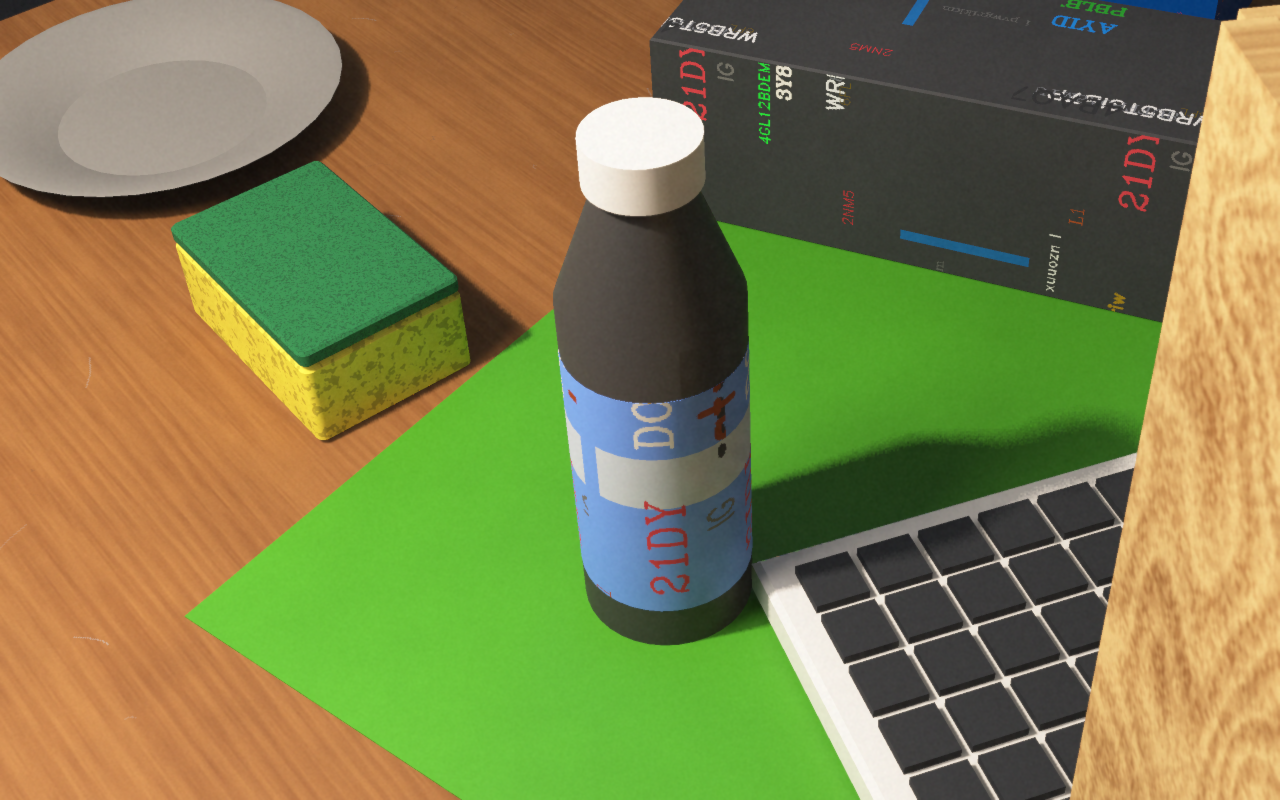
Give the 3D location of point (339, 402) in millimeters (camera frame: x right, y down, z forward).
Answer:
(-96, 1, 554)

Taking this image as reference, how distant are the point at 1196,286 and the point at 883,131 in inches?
13.12

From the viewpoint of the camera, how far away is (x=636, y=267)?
16.08 inches

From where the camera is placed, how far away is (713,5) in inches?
23.99

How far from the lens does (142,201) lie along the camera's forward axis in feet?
2.189

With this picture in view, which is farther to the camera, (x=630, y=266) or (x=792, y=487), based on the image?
(x=792, y=487)

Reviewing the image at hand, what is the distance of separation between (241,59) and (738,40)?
246 mm

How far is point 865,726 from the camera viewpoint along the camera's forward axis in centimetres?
44.9

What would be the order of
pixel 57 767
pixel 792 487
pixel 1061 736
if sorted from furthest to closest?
pixel 792 487
pixel 57 767
pixel 1061 736

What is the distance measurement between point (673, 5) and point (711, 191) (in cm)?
16.0

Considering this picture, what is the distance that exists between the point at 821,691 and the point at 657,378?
0.101 meters

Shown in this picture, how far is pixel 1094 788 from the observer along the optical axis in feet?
1.104

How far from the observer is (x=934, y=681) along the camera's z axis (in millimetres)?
455

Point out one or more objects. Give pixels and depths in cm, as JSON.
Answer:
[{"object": "plate", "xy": [160, 94], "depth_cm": 71.6}, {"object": "bottle", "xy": [655, 380], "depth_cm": 42.2}]

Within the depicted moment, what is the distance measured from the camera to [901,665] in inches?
18.08

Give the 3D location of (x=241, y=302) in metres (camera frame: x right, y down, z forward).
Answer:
(-0.129, -0.032, 0.558)

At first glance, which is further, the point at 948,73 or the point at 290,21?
the point at 290,21

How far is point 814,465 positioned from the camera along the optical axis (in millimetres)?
540
